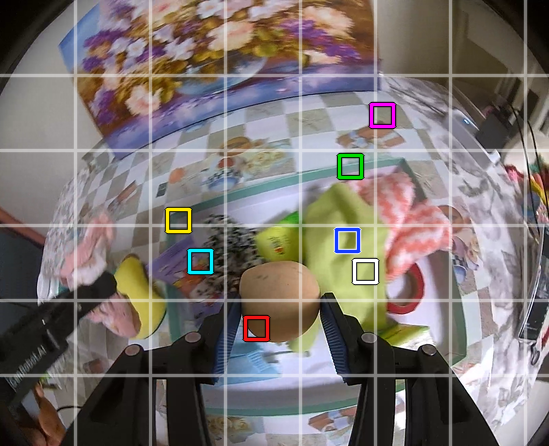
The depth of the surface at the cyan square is 0.20 m.
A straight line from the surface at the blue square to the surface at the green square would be 0.10 m long.
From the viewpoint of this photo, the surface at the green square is 0.21 m away.
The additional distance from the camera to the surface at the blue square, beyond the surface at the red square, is 0.05 m.
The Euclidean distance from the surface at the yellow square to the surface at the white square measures 0.22 m.
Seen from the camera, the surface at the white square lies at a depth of 0.16 m.
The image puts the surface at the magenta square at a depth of 0.26 m.
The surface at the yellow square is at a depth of 0.24 m.
